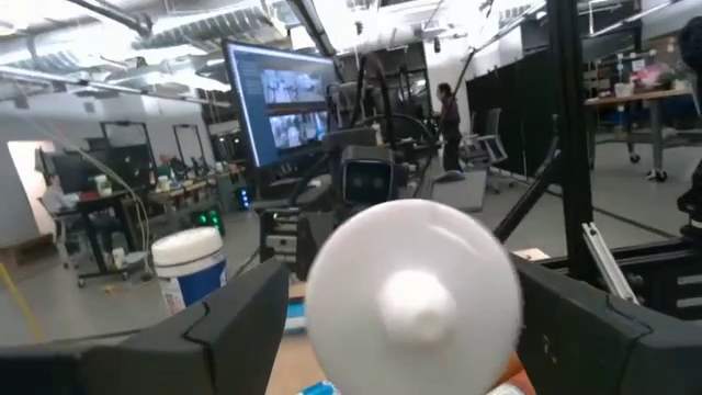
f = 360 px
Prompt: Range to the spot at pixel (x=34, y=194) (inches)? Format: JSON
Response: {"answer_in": 167.3}

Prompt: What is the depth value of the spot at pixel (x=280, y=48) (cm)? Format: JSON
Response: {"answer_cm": 130.8}

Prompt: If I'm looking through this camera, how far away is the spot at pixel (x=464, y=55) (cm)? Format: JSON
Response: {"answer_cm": 537.7}

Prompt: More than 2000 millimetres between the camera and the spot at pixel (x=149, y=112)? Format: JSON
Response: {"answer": true}

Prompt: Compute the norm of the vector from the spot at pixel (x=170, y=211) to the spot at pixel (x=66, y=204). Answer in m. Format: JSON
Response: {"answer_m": 1.062}

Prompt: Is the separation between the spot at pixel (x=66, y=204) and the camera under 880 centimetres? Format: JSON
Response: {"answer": true}

